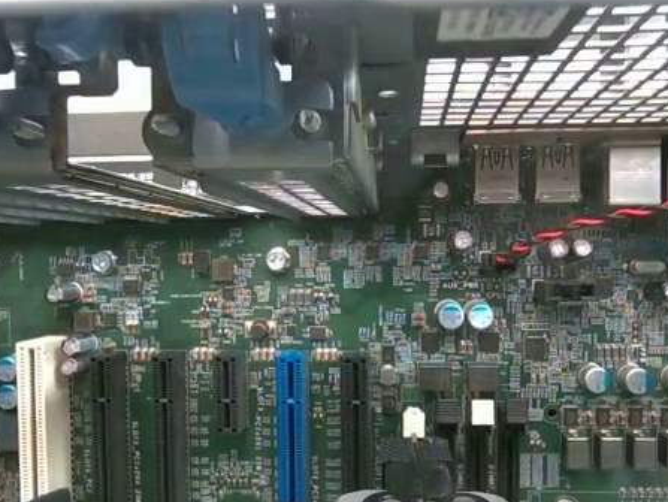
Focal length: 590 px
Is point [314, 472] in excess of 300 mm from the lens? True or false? false
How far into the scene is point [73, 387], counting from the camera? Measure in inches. Looks like 8.0 in.
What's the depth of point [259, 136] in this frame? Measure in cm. 8.5 cm.
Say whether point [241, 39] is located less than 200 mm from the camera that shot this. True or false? true
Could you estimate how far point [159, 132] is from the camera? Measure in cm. 8.7 cm or so.
